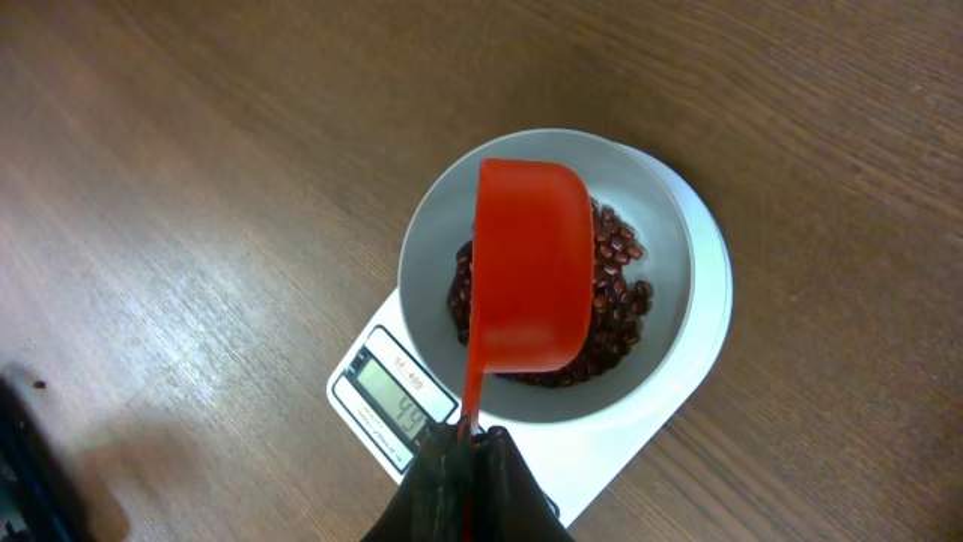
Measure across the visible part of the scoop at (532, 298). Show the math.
Actual size ≈ 2.5 cm
Edges: (471, 294), (591, 302)
Apparent size = √((591 - 471)² + (302 - 294)²) = 120 px
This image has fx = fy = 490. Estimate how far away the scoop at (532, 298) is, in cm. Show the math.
Depth = focal length × actual size / apparent size = 490 × 2.5 / 120 = 10.2 cm
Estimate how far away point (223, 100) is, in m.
0.391
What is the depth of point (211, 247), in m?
0.369
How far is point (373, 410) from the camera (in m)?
0.286
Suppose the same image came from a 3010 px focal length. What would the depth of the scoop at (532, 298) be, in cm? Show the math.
Depth = focal length × actual size / apparent size = 3010 × 2.5 / 120 = 62.7 cm
